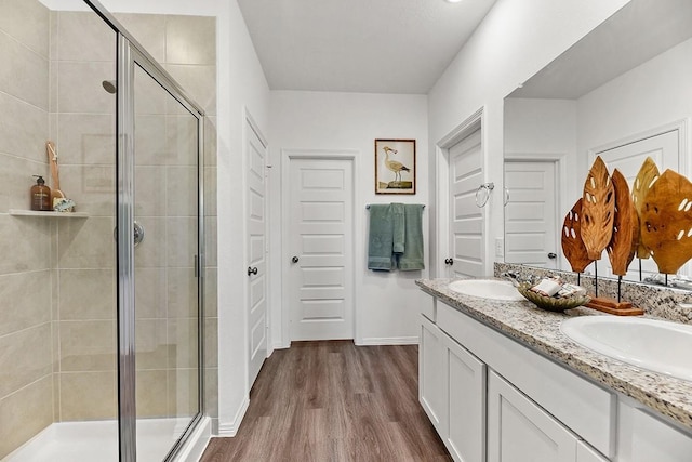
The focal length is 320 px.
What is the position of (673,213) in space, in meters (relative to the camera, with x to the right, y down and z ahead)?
(1.03, -0.05, 1.00)

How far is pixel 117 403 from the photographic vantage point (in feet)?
4.29

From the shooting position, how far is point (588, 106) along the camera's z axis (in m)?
1.35

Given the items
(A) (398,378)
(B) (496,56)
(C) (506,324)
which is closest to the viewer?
(C) (506,324)

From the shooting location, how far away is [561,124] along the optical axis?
150 cm

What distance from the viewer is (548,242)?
5.33ft

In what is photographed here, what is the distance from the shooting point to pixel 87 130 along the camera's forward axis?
61.0 inches

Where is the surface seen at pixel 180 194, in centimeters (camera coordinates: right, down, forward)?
(-88, -19, 168)

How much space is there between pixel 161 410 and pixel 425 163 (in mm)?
2852

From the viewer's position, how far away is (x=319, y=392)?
2.27 m

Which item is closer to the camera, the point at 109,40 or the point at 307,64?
the point at 109,40

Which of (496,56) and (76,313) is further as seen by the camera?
(496,56)

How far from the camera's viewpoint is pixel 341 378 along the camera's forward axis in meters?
2.48

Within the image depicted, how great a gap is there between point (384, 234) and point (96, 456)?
2.46 metres

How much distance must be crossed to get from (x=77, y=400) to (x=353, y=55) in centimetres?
282

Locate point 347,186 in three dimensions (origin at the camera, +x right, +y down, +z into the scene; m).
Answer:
(0.02, -0.45, 3.24)

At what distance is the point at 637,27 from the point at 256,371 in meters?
2.85

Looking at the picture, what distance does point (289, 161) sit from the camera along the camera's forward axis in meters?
3.15

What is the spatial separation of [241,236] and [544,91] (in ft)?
6.11

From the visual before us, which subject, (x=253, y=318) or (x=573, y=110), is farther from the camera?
(x=253, y=318)

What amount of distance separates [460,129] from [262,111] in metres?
1.63

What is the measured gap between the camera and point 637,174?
1.13 meters

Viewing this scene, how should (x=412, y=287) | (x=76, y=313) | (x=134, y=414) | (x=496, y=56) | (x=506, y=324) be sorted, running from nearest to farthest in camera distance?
(x=506, y=324)
(x=134, y=414)
(x=76, y=313)
(x=496, y=56)
(x=412, y=287)
